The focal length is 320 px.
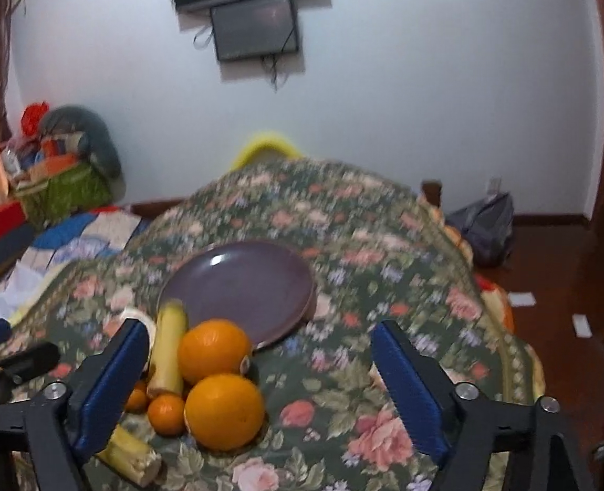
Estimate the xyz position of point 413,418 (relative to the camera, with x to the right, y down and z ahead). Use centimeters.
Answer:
(3.4, 4.9, 8.0)

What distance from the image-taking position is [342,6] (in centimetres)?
120.7

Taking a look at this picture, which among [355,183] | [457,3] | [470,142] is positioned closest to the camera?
[355,183]

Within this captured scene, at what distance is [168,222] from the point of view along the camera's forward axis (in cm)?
74.4

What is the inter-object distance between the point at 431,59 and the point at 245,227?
1.32 metres

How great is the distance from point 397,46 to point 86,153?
172.3cm

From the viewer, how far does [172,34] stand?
129.4cm

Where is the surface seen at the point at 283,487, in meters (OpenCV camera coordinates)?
(-0.007, 0.172, 0.185)

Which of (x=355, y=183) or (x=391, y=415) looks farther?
(x=355, y=183)

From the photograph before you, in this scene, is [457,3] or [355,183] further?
[457,3]

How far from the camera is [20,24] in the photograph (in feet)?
3.76

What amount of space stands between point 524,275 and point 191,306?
152.3cm

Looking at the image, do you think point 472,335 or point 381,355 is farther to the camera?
point 472,335

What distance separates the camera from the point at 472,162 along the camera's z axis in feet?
5.04

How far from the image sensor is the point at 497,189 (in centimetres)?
159.7

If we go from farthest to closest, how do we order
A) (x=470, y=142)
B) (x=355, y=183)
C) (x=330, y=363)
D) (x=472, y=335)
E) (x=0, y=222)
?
1. (x=470, y=142)
2. (x=0, y=222)
3. (x=355, y=183)
4. (x=472, y=335)
5. (x=330, y=363)

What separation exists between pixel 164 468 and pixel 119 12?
1.96 meters

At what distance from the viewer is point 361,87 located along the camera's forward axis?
1.40 meters

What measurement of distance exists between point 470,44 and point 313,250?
1489mm

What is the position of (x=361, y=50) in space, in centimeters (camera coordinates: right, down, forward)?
(30.7, -90.6, 131.2)

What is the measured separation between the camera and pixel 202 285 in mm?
410

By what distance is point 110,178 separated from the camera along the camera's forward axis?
1.64 m

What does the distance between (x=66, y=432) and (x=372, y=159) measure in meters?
1.65
